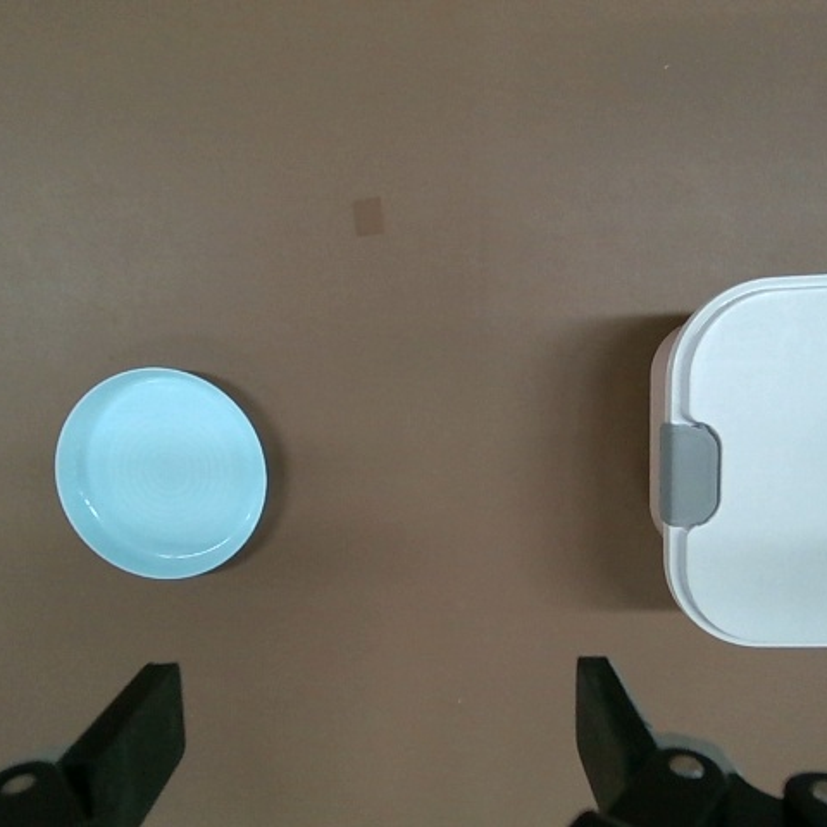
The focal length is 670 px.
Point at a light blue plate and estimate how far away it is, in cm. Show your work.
Pixel: (162, 469)
Edges: (55, 473), (266, 473)
Size in the image = 266 - 55 = 211 px
Real size ≈ 18.4 cm
Distance from the camera = focal length * real size / size in the image = 670 * 18.4 / 211 = 58.4 cm
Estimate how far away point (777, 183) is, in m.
0.532
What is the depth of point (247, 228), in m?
0.556
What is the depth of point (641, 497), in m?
0.571
